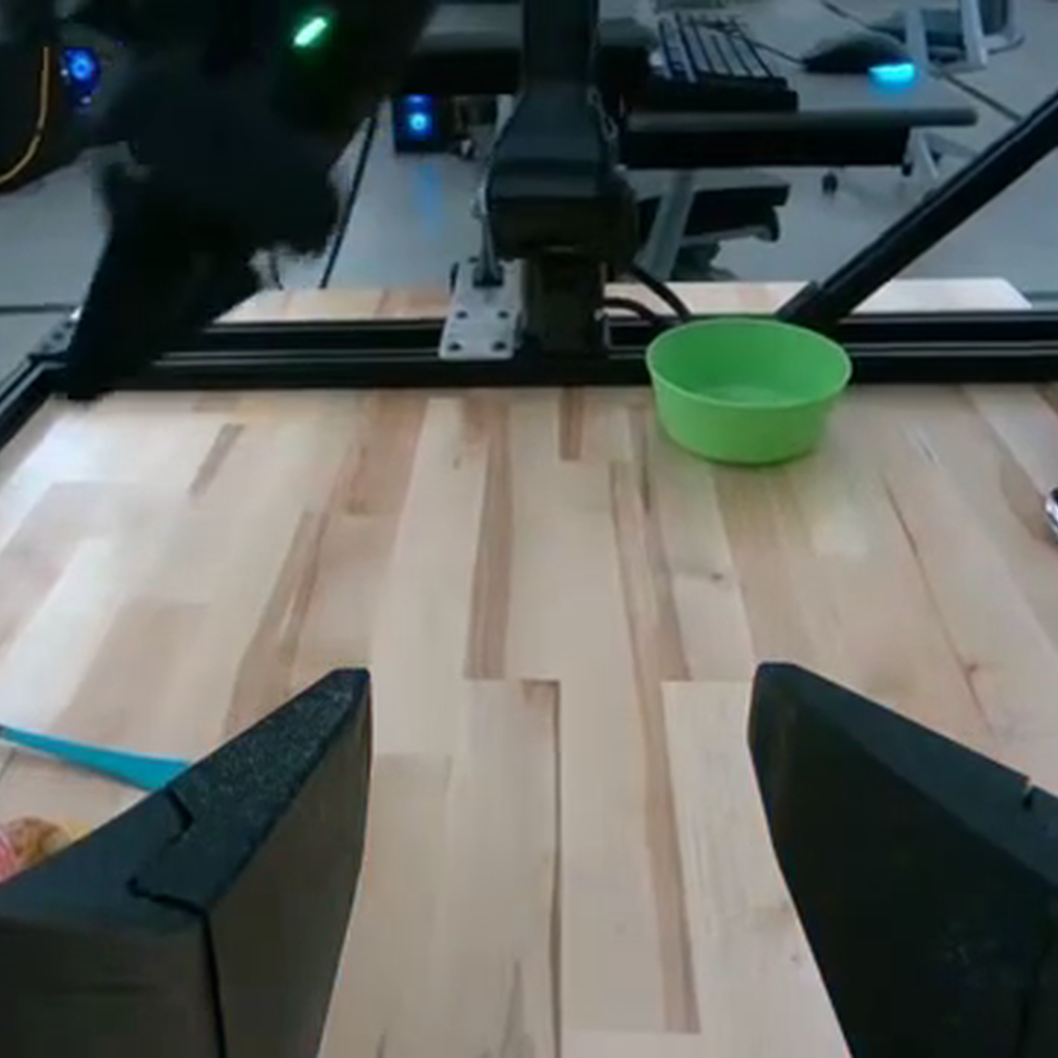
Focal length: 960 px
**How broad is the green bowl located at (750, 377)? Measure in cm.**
11.4 cm

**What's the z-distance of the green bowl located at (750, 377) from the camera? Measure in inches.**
24.1 in

